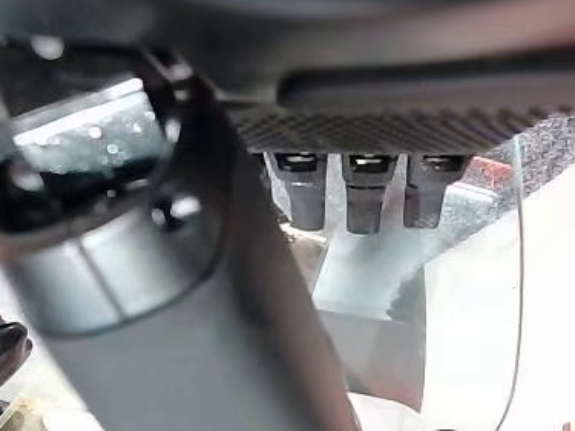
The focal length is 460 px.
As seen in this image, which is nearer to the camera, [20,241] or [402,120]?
[20,241]

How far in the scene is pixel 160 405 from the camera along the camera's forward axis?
64 millimetres

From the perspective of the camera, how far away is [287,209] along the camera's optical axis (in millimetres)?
185

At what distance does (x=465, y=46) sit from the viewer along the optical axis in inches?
2.05

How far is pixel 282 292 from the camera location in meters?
0.070

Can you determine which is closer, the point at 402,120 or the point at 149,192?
the point at 149,192

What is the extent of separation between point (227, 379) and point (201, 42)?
43mm

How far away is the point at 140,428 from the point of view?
6.6cm

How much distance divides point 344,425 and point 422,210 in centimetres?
10.0

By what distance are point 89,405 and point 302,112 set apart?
52mm

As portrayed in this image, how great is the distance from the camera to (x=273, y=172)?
0.152m

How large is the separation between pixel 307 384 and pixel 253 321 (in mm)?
17

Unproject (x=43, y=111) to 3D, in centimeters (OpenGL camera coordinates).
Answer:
(-2.7, 1.1, -5.6)

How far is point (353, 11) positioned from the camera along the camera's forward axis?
0.159 feet

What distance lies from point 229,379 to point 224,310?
0.011 m

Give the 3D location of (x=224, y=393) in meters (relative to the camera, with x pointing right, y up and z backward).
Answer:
(-0.009, -0.025, -0.064)

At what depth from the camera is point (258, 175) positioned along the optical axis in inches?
2.72

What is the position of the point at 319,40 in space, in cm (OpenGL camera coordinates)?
(0.4, 1.8, -5.2)

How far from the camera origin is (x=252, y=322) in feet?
0.212

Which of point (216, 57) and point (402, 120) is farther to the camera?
point (402, 120)
